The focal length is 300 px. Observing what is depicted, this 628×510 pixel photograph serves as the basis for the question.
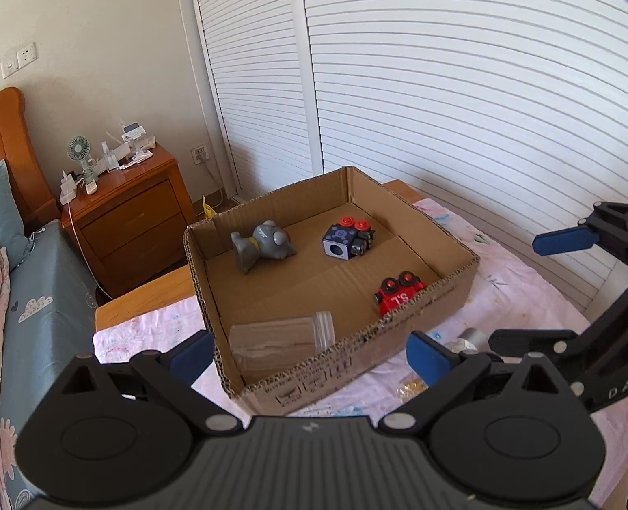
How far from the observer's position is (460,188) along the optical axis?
52.1 centimetres

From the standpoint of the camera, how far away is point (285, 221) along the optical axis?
429 mm

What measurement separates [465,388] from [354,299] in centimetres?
24.8

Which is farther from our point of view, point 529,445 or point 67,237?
point 67,237

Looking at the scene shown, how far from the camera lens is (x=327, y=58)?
1.933ft

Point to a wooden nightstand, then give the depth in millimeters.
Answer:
(131, 208), 907 millimeters

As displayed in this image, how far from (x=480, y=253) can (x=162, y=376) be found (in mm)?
387

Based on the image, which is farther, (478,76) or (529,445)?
(478,76)

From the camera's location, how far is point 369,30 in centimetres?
46.2

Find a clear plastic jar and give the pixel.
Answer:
(279, 342)

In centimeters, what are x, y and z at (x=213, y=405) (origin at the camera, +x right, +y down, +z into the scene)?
(-2.5, 3.7, 6.5)

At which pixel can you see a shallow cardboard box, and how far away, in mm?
[354, 354], 232 mm

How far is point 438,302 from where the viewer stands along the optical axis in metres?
0.254

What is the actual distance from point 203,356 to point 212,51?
1.331 metres

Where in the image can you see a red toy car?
(399,295)

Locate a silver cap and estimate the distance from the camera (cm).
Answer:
(469, 340), 23.7 cm

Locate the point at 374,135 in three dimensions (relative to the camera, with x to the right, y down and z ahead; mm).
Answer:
(133, -264, 622)

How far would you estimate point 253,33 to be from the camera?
0.751m

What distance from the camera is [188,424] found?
0.059 meters

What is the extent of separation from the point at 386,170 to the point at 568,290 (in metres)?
0.467

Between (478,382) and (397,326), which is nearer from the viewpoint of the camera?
(478,382)

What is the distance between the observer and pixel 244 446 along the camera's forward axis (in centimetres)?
5.0
